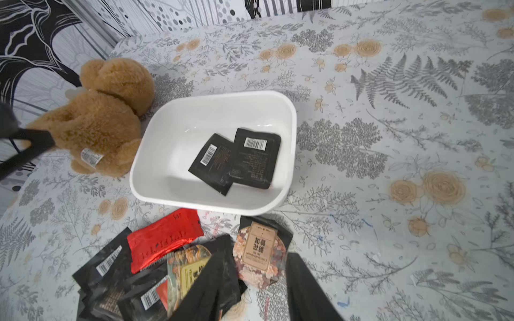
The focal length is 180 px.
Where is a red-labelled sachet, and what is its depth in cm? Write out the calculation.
Location: (177, 229)
Edge pixels: (154, 223), (170, 251)
Apparent size = sqrt((170 - 154)^2 + (251 - 223)^2) = 32 px
Physical size: about 4.8 cm
Depth = focal length * physical size / apparent size = 180 * 4.8 / 32 = 27.0 cm
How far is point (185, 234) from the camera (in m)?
0.26
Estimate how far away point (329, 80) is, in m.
0.31
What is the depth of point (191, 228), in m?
0.27
